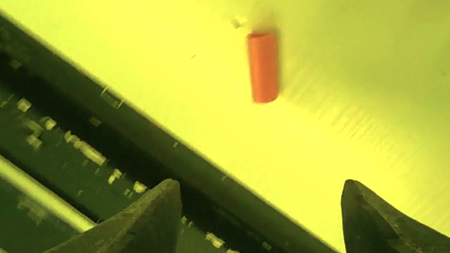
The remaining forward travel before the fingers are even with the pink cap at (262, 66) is six centimetres.
